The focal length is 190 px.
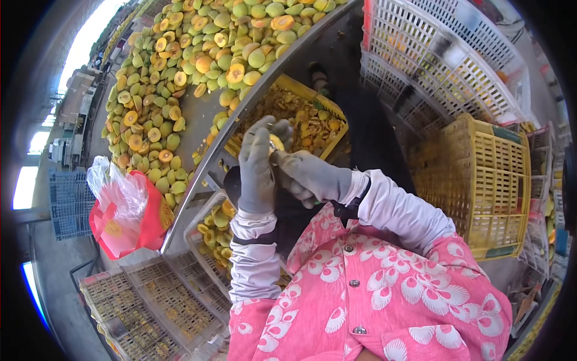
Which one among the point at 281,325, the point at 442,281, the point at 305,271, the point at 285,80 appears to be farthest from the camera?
the point at 285,80

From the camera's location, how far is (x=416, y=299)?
0.151m

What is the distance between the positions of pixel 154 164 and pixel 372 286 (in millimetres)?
720

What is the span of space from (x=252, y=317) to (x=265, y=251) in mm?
123

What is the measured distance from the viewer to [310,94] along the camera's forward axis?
0.560 metres

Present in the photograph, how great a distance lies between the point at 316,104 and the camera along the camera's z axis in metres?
0.584

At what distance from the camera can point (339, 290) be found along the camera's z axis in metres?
0.239

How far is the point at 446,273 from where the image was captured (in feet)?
0.517

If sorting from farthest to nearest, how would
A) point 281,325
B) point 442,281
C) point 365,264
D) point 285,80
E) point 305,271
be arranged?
point 285,80 → point 305,271 → point 365,264 → point 281,325 → point 442,281

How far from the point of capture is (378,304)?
17.6 cm

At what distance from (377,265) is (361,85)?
31.70 inches

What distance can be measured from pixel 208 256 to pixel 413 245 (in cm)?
78.7

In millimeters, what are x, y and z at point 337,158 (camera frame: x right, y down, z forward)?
(184, -135, 798)

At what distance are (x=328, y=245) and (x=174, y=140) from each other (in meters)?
0.586

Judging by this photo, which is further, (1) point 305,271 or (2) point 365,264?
(1) point 305,271

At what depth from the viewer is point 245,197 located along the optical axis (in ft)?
0.956

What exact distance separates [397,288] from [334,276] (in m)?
0.112

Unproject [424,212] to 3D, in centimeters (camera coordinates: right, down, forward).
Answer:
(21.0, 3.9, 24.7)

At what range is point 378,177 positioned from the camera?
269mm

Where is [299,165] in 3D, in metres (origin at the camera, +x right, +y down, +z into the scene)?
(0.005, -0.036, 0.281)

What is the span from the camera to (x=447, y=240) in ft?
0.660

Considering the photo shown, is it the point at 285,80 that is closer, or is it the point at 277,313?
the point at 277,313
